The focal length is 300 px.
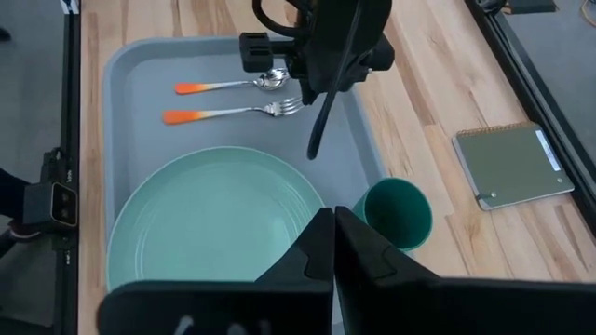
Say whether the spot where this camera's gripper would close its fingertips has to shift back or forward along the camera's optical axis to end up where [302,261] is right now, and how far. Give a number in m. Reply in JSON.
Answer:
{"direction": "back", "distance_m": 0.044}

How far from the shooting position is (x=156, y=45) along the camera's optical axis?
0.457 m

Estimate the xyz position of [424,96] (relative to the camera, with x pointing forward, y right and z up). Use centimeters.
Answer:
(53.0, 22.0, 12.9)

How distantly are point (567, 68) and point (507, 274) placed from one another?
2247 mm

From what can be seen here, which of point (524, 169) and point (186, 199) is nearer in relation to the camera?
point (186, 199)

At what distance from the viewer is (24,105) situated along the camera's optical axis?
1.290m

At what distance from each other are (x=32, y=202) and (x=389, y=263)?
39.0 cm

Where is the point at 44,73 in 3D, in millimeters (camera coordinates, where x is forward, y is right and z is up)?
(1362, -1194, 439)

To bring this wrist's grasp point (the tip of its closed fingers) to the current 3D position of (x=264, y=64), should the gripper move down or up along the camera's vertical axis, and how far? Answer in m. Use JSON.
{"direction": "up", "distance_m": 0.139}

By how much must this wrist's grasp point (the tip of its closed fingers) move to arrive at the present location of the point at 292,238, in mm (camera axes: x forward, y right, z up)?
(283, -22, -74)

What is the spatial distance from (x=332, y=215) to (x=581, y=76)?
2.662m

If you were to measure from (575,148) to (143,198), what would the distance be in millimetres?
697

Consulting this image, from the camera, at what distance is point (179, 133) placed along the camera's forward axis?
1.395 ft

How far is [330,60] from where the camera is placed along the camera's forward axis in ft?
0.906

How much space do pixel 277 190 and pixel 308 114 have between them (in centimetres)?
13.9

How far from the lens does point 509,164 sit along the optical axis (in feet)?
1.613

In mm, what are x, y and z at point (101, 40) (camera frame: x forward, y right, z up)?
(464, -317, 203)

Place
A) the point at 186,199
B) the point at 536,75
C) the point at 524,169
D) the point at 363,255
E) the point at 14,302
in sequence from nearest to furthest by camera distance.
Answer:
the point at 363,255 → the point at 186,199 → the point at 524,169 → the point at 536,75 → the point at 14,302

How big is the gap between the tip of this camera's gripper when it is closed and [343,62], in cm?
19.9

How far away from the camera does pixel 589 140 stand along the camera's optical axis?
1.733m

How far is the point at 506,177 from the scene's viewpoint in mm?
481

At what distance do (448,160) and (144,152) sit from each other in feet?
1.522

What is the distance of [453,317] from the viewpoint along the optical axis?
0.034m

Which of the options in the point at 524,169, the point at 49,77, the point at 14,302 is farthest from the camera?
the point at 49,77

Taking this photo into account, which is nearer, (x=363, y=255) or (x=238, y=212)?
(x=363, y=255)

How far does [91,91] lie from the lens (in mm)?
428

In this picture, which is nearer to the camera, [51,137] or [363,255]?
[363,255]
